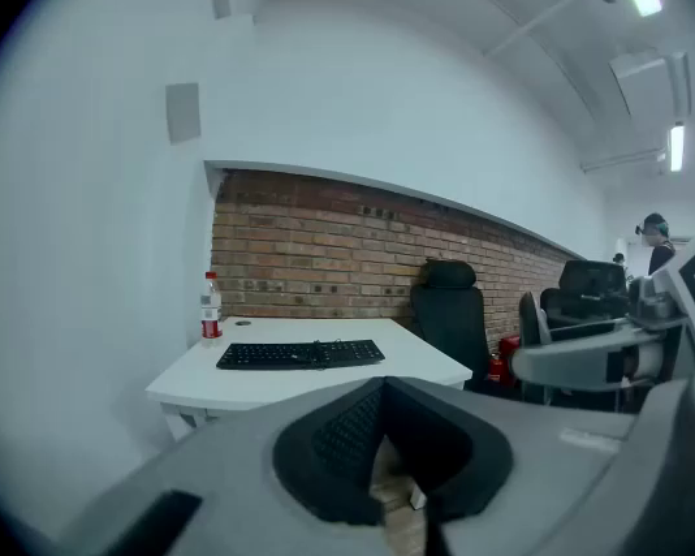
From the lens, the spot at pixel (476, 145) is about 95.0 centimeters away.
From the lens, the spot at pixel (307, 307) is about 94.8 centimeters away.
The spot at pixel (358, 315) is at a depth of 100.2 centimeters.
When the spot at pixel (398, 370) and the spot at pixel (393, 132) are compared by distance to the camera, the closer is the spot at pixel (398, 370).
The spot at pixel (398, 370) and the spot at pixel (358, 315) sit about 52.8 centimeters from each other.
